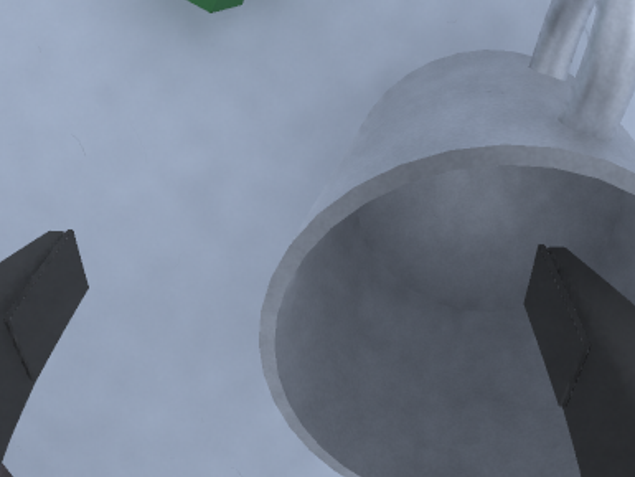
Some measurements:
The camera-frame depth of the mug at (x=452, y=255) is 17 cm.
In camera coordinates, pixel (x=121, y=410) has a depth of 26 cm.
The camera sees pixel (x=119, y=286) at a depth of 22 cm.
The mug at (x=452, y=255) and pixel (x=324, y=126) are 6 cm apart.
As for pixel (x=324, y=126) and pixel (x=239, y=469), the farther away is pixel (x=239, y=469).
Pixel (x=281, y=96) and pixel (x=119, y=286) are 11 cm apart.
